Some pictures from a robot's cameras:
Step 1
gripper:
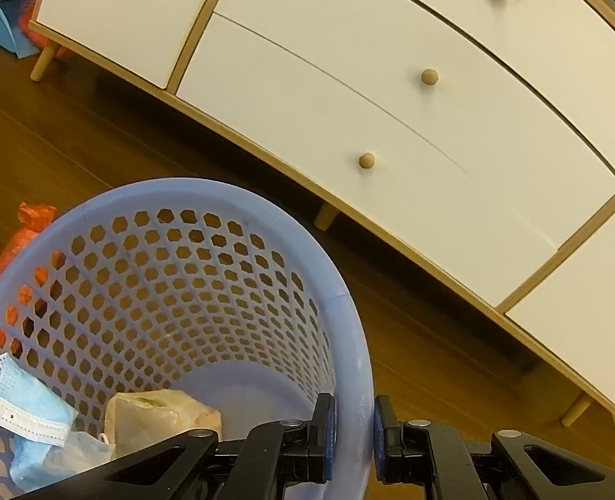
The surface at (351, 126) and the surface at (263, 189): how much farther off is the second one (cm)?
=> 21.8 cm
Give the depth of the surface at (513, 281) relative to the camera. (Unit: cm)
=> 57.4 cm
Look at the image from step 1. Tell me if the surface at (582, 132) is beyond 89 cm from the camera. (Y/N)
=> N
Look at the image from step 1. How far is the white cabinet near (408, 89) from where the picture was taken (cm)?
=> 48.8 cm
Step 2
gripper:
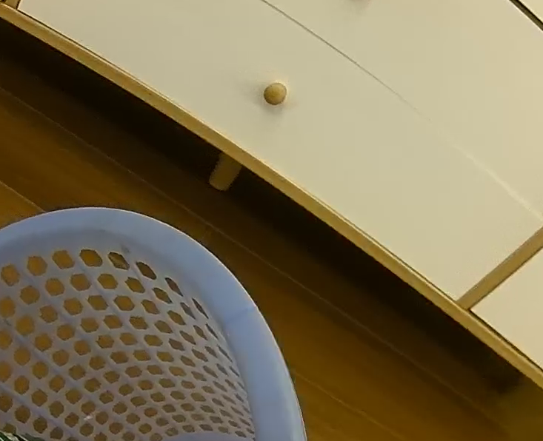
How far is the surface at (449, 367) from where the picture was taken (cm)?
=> 74.6 cm
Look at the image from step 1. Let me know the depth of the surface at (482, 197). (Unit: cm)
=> 52.8 cm
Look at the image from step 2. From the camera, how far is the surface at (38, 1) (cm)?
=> 53.4 cm
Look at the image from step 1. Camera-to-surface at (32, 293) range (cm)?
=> 18.5 cm
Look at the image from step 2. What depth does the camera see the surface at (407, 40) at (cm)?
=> 48.4 cm
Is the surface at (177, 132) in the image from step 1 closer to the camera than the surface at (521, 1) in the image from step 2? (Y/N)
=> N
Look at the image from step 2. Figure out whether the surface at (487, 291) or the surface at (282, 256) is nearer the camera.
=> the surface at (487, 291)
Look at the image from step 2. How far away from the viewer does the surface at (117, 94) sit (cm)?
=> 76.2 cm
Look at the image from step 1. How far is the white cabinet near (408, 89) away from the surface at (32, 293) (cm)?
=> 46.7 cm
